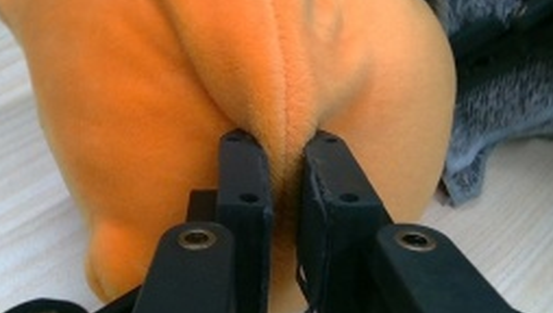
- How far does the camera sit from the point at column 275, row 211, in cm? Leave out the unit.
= 9.9
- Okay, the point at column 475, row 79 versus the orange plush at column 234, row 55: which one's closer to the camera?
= orange plush at column 234, row 55
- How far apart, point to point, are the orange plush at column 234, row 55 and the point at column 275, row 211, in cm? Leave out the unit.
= 3.3
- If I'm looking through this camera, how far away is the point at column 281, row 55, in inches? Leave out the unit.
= 3.6
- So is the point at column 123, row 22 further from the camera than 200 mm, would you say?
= No.
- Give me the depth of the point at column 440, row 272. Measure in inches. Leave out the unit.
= 2.6
